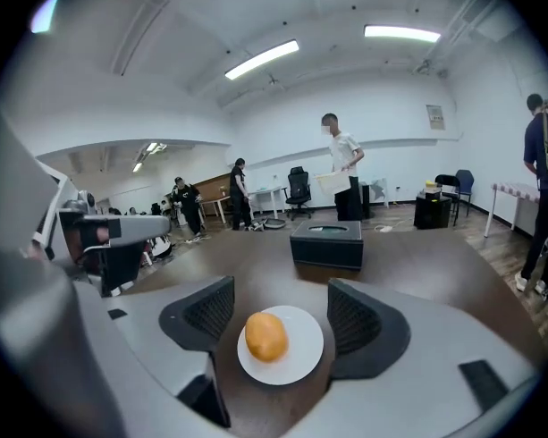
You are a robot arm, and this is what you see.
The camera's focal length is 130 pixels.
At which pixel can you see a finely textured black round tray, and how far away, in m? Not in frame
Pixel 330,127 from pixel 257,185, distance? Roughly 2.96 m
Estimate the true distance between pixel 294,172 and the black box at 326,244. Roughly 3.36 m
